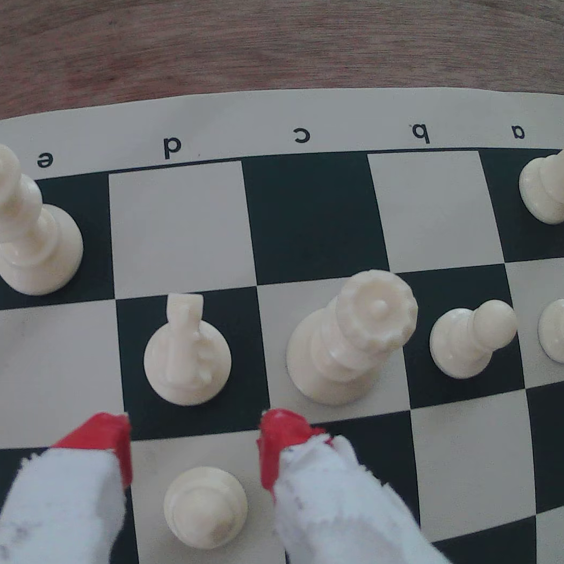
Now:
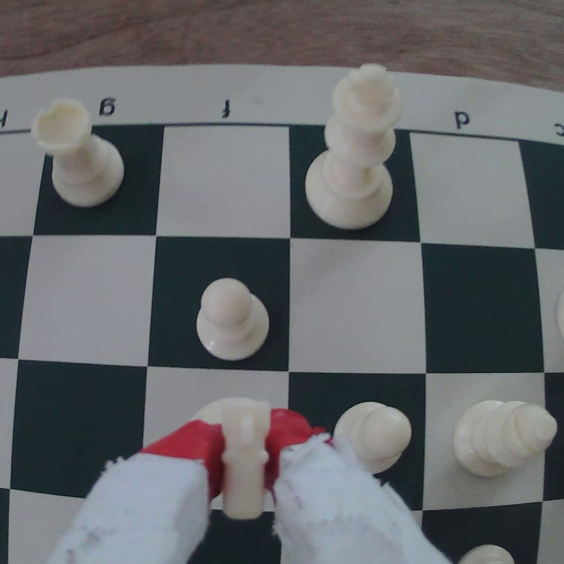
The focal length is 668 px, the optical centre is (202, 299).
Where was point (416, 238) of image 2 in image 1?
[110, 295]
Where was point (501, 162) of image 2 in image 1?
[219, 188]
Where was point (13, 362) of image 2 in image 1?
out of view
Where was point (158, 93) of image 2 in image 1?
out of view
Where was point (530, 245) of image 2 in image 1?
[252, 282]
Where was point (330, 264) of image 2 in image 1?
[22, 334]
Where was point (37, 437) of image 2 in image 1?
out of view
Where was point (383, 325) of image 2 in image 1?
[79, 393]
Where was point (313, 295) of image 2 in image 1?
[8, 368]
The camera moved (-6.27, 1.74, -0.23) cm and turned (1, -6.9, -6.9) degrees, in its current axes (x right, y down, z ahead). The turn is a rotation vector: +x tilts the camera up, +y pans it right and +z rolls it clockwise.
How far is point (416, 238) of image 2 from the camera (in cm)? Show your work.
In image 1: (110, 295)
Lens distortion: too large to triangulate
Depth by eye: about 17.8 cm
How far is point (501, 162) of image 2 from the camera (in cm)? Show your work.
In image 1: (219, 188)
Lens distortion: too large to triangulate
Depth by eye: about 18.1 cm
